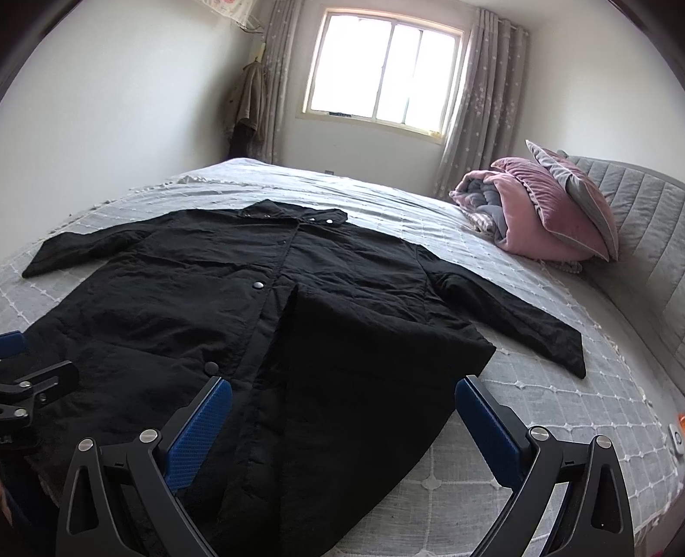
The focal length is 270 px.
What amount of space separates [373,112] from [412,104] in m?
0.396

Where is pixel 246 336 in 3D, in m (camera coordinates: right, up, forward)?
(-0.103, -0.061, 0.270)

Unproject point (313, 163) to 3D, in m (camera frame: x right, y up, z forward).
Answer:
(-0.288, 1.142, 2.488)

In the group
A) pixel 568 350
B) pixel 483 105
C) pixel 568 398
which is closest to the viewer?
pixel 568 398

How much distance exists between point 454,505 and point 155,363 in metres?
0.304

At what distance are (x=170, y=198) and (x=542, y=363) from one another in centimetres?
106.6

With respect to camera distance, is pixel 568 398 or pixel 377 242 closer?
pixel 568 398

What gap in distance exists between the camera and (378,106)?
87.86 inches

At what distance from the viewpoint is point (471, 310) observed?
0.421 meters

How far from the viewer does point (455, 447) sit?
21.1 centimetres

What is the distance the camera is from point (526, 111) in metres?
1.721

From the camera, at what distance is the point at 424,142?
2.240 meters

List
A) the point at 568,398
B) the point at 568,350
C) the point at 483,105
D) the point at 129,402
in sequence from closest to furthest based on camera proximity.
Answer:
the point at 129,402
the point at 568,398
the point at 568,350
the point at 483,105

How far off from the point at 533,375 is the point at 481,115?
2442 millimetres

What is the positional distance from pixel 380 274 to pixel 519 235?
70.5cm

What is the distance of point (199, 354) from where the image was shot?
231mm

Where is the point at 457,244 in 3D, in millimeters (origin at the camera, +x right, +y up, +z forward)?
(365, 115, 804)

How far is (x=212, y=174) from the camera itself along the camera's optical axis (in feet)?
3.660

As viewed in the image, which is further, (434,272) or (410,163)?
(410,163)

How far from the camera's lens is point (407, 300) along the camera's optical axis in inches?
15.65

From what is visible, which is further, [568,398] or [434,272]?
[434,272]

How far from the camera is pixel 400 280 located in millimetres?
449

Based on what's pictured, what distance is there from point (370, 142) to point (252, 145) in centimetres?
111.0
